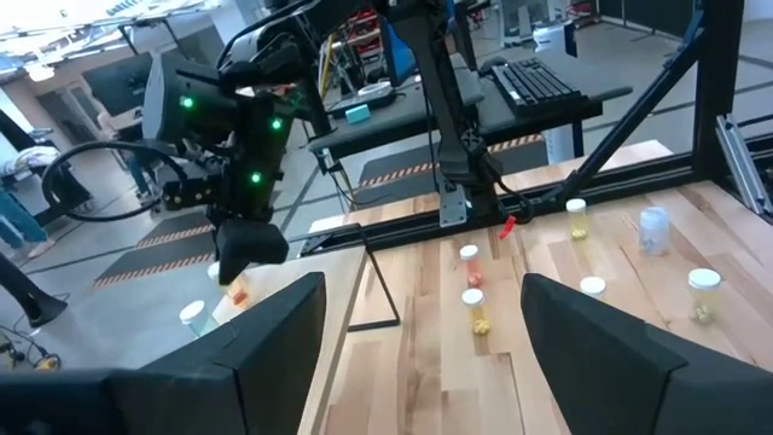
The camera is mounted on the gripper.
The along-axis distance from the fingertips to the white cap at (704, 279) works out to 262 mm.
For alignment with the white cap at (704, 279), the direction of travel is right.
